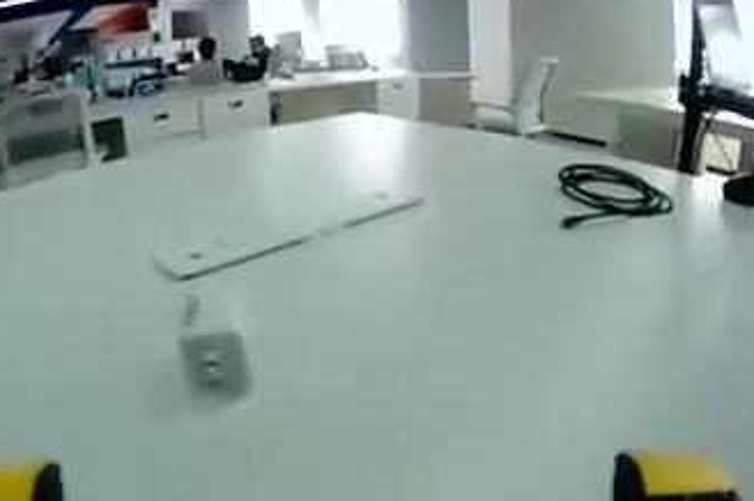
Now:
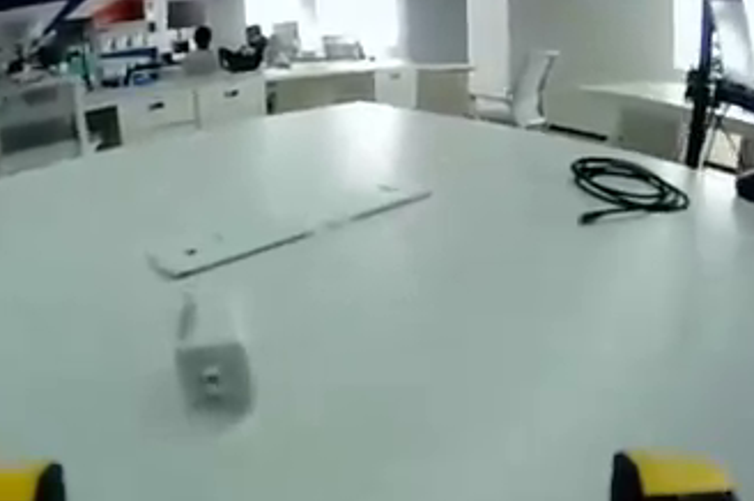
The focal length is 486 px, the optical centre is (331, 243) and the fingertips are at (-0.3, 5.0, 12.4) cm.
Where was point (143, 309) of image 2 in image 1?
[146, 310]
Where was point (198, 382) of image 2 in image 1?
[200, 380]
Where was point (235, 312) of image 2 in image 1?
[236, 313]
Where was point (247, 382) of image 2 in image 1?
[246, 382]
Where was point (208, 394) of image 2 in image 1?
[208, 391]
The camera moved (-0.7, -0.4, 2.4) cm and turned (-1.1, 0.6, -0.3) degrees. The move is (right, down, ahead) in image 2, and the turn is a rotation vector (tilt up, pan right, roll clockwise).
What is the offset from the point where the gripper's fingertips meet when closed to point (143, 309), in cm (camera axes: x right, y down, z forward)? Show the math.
Same point in image 1: (146, 310)
Lens distortion: small
Corrected for the turn = (146, 310) rotated by (1.1, -0.6, 0.3) degrees = (140, 300)
Shift in y = 300 - 309 = -9 px, too small to triangulate
Estimated depth: about 31.7 cm
Right of the camera: about -13.0 cm
Down from the camera: about 4.6 cm
From the fingertips = (right, down, depth) - fingertips = (-13.0, 4.6, 31.7) - (-0.3, 5.0, 12.4) = (-12.7, -0.4, 19.3) cm
Between the fingers? no
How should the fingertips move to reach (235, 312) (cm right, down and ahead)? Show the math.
Same point in image 1: (236, 313)
Lens distortion: small
Corrected for the turn = (236, 313) rotated by (1.1, -0.6, 0.3) degrees = (231, 303)
Shift in y = 303 - 312 = -9 px, too small to triangulate
Estimated depth: about 23.7 cm
Right of the camera = (x - centre x) * depth / focal length = (235 - 331) * 23.7 / 486 = -4.7 cm
Down from the camera = (y - centre y) * depth / focal length = (312 - 243) * 23.7 / 486 = 3.4 cm
From the fingertips = (right, down, depth) - fingertips = (-4.7, 3.4, 23.7) - (-0.3, 5.0, 12.4) = (-4.4, -1.6, 11.3) cm
Between the fingers? no
